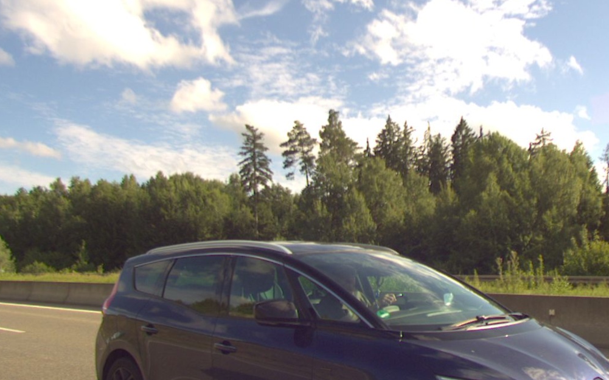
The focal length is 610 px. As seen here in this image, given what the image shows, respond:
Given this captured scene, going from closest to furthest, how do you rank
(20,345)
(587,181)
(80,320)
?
(20,345), (80,320), (587,181)

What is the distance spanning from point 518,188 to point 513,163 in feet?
24.4

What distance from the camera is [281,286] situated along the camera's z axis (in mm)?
6116

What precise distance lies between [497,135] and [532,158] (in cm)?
547

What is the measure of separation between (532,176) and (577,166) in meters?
8.92

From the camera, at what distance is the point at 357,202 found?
75.3m

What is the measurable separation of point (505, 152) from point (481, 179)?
3.87 m

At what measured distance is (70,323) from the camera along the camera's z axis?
15.7 m

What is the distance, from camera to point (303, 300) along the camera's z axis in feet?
19.5

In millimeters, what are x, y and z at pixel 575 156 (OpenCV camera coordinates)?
(27418, -3325, 59414)

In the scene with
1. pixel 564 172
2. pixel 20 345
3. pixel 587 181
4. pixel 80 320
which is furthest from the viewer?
pixel 587 181

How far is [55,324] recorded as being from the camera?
15.6 metres

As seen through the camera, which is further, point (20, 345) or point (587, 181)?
point (587, 181)

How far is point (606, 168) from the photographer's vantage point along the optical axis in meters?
60.4

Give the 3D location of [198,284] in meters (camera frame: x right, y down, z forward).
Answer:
(-1.02, 0.92, 6.06)

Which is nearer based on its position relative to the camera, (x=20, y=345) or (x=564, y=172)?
(x=20, y=345)

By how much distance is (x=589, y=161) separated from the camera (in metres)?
61.8

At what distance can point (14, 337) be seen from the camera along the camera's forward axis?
13095 mm

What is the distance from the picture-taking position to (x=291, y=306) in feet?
18.3

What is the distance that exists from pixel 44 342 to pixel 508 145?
60.7 meters

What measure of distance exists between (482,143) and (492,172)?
4.52 metres

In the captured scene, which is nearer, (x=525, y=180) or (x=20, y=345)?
(x=20, y=345)

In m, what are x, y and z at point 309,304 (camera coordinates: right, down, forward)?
(0.06, 1.07, 5.71)
